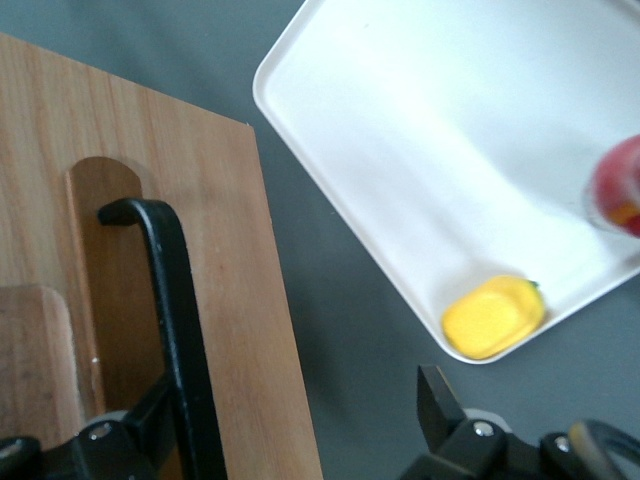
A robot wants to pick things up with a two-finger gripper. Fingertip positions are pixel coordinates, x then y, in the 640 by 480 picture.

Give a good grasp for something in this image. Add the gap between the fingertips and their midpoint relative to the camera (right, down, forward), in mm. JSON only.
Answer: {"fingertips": [[461, 279], [529, 349]], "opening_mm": 75, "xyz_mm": [140, 60, 318]}

